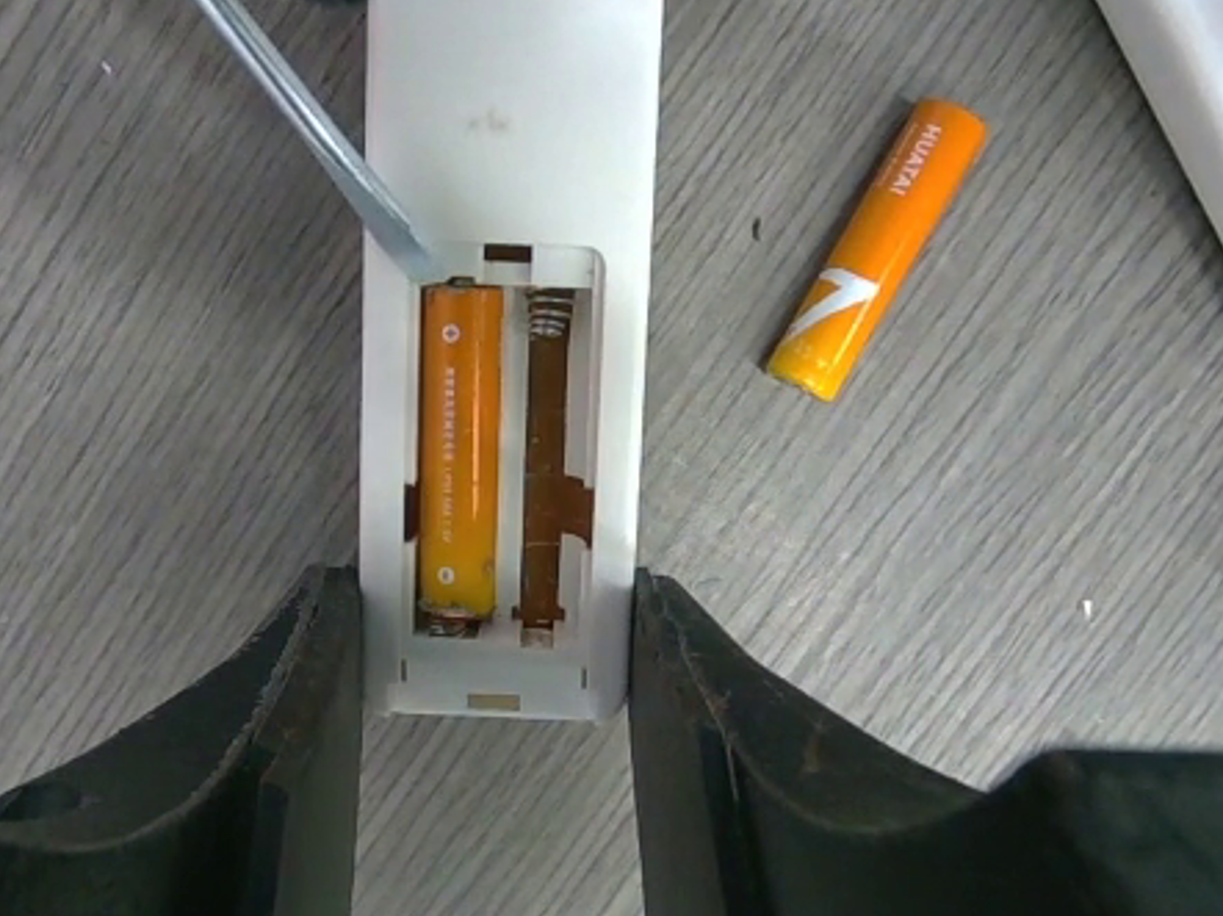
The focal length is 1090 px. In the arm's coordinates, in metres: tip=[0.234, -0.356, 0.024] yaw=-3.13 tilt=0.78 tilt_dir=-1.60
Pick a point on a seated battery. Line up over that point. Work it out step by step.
Seated battery: pixel (452, 449)
Where the gripper would land: (498, 595)
Gap right in the picture ≈ -0.006 m
Gap up in the picture ≈ 0.020 m
Picture right, in the arm's axes = (cos(yaw), sin(yaw)) = (cos(-3.13), sin(-3.13)) = (-1.000, -0.012)
Picture up, in the arm's axes = (-sin(yaw), cos(yaw)) = (0.012, -1.000)
Move = gap right * picture right + gap up * picture up = -0.006 * (-1.000, -0.012) + 0.020 * (0.012, -1.000) = (0.006, -0.020) m
Goal = tip + move = (0.234, -0.356) + (0.006, -0.020) = (0.240, -0.376) m
Distance to move = sqrt(0.006^2 + (-0.020)^2) = 0.021 m
Lined up before moving (within 0.02 m)? 0.021 >= 0.02, so no
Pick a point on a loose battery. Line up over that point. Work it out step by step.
Loose battery: pixel (875, 247)
Where the gripper would land: (498, 595)
Gap right in the picture ≈ 0.051 m
Gap up in the picture ≈ 0.046 m
Picture right, in the arm's axes = (cos(yaw), sin(yaw)) = (cos(-3.13), sin(-3.13)) = (-1.000, -0.012)
Picture up, in the arm's axes = (-sin(yaw), cos(yaw)) = (0.012, -1.000)
Move = gap right * picture right + gap up * picture up = 0.051 * (-1.000, -0.012) + 0.046 * (0.012, -1.000) = (-0.050, -0.047) m
Goal = tip + move = (0.234, -0.356) + (-0.050, -0.047) = (0.184, -0.403) m
Distance to move = sqrt((-0.050)^2 + (-0.047)^2) = 0.069 m
Lined up before moving (within 0.02 m)? 0.069 >= 0.02, so no
